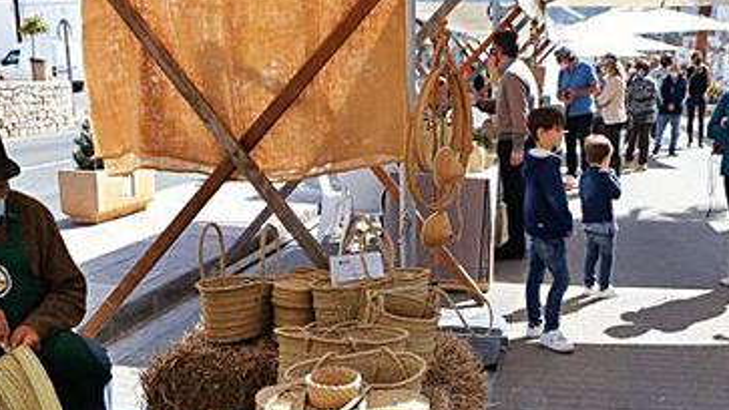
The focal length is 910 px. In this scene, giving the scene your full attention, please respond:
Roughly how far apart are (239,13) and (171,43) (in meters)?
0.43

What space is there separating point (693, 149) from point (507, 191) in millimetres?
11643

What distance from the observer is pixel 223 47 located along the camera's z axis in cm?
501

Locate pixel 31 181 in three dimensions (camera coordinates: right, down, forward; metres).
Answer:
(-5.72, -0.36, 15.83)

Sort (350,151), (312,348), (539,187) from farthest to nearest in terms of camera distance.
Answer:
(539,187) → (350,151) → (312,348)

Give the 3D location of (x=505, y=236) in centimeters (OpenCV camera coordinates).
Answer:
(145, 34, 937)

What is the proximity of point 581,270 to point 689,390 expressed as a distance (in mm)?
3380

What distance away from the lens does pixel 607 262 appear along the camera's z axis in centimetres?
766

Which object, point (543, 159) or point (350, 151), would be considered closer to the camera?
point (350, 151)

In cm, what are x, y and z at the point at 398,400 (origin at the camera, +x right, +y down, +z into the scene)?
(13, 76, 345)

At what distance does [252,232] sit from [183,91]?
1059mm

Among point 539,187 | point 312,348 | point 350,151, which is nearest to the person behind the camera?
point 312,348

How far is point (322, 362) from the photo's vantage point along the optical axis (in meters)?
3.59

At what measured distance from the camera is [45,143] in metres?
23.5

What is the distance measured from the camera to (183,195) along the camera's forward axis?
42.9 ft

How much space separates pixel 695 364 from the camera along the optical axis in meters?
5.86

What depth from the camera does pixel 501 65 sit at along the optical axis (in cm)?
943

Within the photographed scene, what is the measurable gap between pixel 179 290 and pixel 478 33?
12585 mm

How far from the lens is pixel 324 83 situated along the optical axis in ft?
16.1

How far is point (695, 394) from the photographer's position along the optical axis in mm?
5300

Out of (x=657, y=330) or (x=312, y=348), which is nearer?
(x=312, y=348)

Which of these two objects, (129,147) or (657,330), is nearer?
(129,147)

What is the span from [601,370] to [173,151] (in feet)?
9.81
